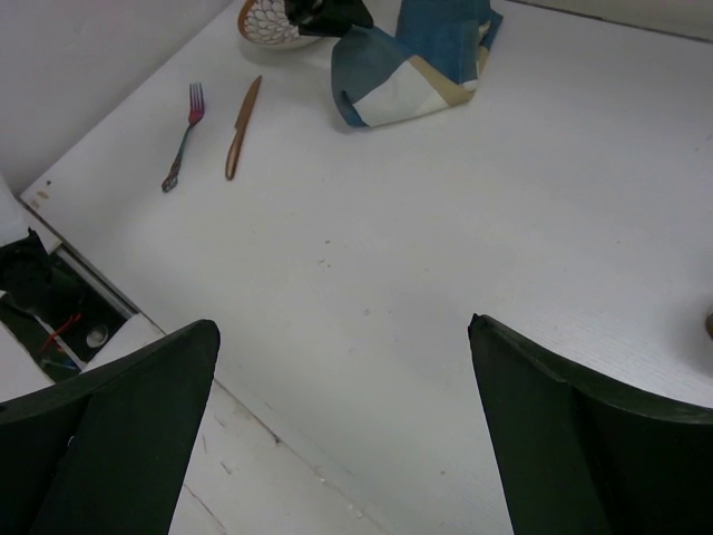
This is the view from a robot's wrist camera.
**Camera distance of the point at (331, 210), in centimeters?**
56.4 centimeters

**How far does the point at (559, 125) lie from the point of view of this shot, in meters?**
0.545 meters

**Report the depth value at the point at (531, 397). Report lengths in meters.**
0.097 meters

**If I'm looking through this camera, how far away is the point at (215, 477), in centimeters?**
44.0 centimeters

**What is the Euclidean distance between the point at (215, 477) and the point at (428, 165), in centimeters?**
43.0 centimeters

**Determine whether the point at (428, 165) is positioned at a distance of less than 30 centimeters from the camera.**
no

